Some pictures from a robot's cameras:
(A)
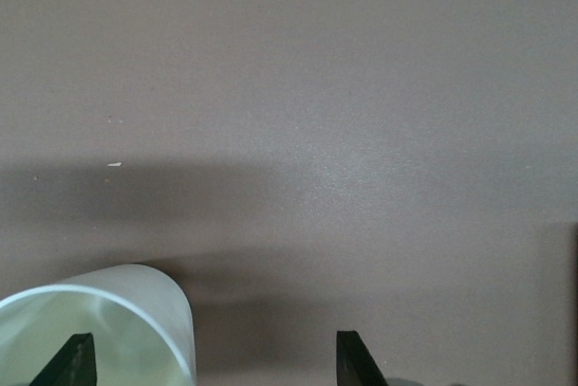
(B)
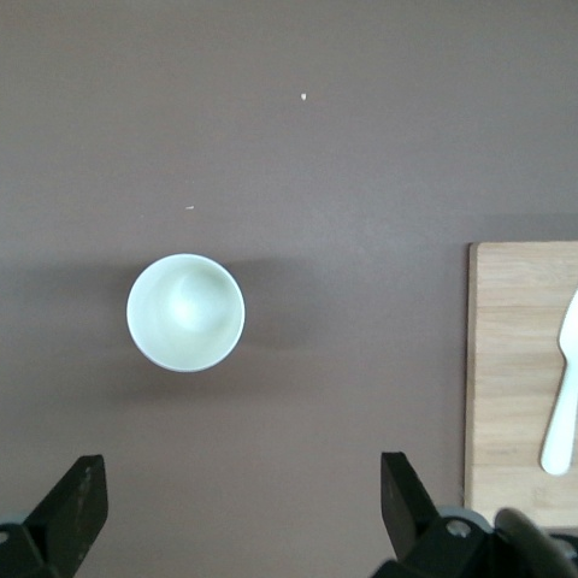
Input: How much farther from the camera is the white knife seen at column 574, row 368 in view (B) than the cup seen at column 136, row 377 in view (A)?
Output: 6.9 inches.
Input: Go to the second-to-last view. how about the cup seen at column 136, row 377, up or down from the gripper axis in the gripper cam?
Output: Down.
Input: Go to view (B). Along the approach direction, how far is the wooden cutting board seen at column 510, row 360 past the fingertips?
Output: 8.1 inches.
